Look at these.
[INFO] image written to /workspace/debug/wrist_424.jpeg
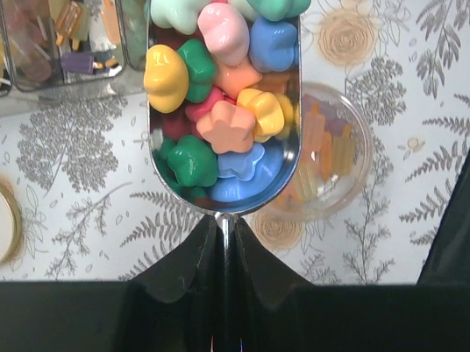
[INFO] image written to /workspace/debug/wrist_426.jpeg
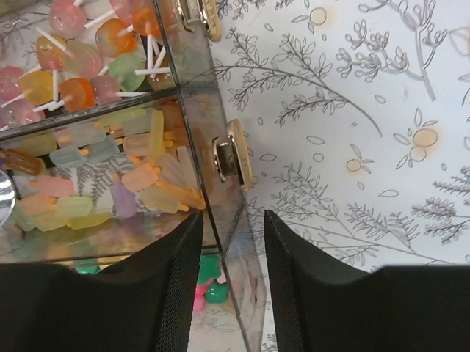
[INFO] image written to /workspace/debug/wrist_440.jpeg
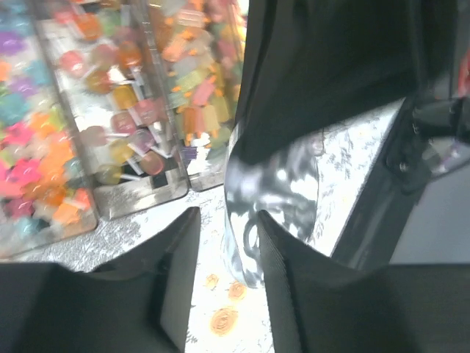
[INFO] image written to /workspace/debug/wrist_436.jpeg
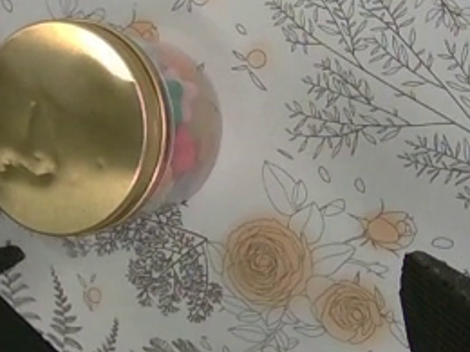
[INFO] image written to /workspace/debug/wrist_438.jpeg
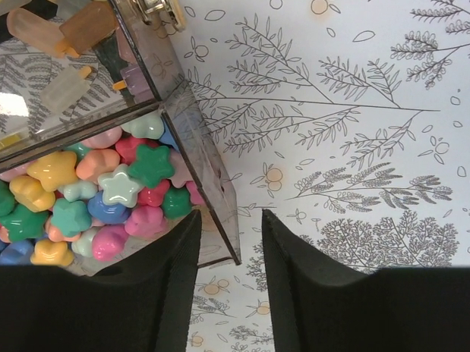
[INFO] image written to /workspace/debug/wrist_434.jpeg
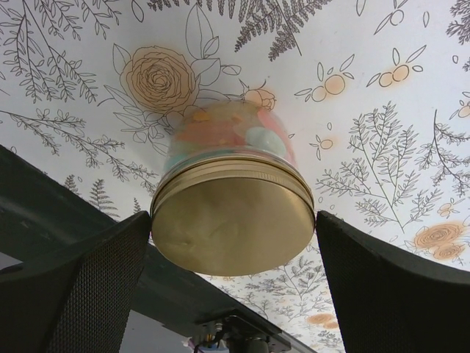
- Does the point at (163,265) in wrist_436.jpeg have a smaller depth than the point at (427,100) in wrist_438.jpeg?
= No
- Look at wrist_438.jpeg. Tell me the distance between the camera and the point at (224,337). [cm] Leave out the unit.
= 25.5
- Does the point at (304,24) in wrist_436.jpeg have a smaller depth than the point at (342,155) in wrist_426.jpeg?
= No
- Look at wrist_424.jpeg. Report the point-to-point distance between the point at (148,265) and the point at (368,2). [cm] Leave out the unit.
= 26.2
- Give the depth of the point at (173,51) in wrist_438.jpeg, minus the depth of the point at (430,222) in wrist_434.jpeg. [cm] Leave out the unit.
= -10.7
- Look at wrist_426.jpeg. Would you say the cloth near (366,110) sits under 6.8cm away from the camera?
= No
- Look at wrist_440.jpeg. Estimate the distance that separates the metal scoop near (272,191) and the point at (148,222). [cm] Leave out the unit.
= 19.6
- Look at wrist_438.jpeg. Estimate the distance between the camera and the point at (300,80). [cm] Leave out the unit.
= 16.8
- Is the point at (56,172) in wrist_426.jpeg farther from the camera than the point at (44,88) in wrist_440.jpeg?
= No
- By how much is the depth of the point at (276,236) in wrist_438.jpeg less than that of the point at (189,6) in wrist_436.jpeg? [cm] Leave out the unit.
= 21.0
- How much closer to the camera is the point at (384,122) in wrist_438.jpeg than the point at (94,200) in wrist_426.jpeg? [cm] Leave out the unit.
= 4.8
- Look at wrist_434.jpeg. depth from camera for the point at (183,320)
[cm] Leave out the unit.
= 40.6
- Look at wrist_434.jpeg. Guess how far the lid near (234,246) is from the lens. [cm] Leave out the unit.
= 14.7
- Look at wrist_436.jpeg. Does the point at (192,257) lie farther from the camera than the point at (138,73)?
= Yes
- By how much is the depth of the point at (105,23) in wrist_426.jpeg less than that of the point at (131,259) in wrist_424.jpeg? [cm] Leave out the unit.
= 10.8
